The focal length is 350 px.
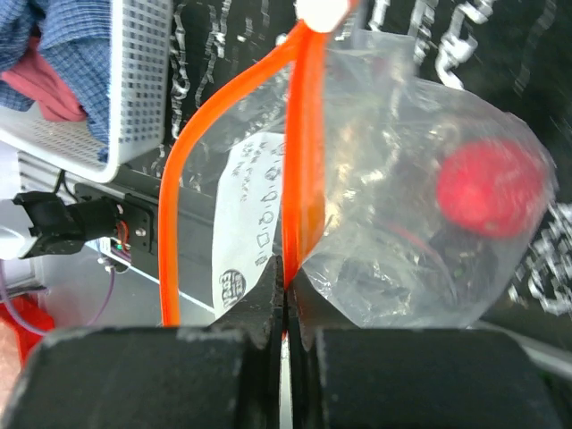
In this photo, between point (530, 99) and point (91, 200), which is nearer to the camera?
point (530, 99)

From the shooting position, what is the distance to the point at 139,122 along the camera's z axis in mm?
426

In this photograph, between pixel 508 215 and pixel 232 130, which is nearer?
pixel 508 215

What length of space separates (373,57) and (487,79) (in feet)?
0.327

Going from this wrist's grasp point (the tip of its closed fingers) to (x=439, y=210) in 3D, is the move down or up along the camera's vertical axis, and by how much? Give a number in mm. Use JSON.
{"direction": "up", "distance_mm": 26}

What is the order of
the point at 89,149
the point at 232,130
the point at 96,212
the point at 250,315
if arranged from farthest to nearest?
the point at 96,212 → the point at 89,149 → the point at 232,130 → the point at 250,315

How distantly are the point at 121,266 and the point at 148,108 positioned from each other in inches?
12.04

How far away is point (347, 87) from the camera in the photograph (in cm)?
33.6

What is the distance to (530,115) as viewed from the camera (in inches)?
11.01

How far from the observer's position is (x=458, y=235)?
30.4 centimetres

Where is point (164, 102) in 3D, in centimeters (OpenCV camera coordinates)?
(-17.0, -15.8, 47.4)

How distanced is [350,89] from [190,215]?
0.285 m

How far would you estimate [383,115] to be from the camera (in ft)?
1.055

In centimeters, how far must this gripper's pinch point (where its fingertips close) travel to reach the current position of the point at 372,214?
20.6

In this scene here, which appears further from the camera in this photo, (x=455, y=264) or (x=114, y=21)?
(x=114, y=21)

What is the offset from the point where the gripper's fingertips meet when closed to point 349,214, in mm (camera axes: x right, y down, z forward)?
(61, -24, 196)

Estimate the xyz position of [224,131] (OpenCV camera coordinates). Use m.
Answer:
(-0.081, -0.109, 0.440)

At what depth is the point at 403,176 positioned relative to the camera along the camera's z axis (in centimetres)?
31.9

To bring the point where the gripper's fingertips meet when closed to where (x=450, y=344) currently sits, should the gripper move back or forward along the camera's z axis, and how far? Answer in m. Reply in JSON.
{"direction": "back", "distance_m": 0.117}

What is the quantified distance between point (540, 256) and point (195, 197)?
1.316 ft

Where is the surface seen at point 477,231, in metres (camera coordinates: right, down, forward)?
(0.159, 0.012, 0.293)

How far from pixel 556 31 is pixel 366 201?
0.635ft

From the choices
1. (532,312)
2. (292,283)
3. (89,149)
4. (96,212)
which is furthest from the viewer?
(96,212)

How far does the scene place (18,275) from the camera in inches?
30.22

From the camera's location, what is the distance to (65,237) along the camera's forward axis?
1.557 feet

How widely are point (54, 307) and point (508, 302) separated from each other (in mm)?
874

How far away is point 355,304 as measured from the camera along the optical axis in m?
0.345
